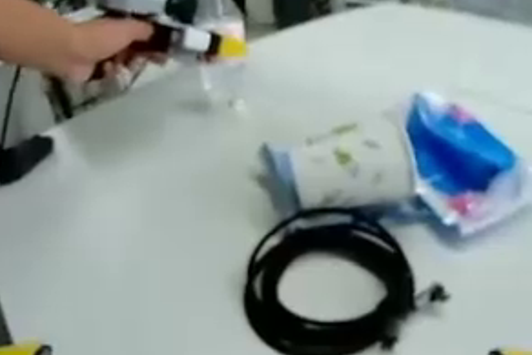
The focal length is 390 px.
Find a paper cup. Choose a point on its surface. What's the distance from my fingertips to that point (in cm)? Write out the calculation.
Where the fingertips would meet: at (294, 341), depth ≈ 12.8 cm
Paper cup: at (361, 166), depth ≈ 25.3 cm
Ahead = object depth − fingertip depth = 25.3 − 12.8 = 12.5 cm
Right of the fingertips ≈ 5.5 cm
Down from the fingertips ≈ -6.7 cm
Total distance = √(ahead² + right² + down²) = √(12.5² + 5.5² + (-6.7)²) = 15.2 cm
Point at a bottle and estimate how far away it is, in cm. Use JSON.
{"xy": [215, 13], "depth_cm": 43.9}
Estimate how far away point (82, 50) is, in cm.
32.8
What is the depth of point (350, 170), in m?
0.254
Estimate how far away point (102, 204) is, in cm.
36.1
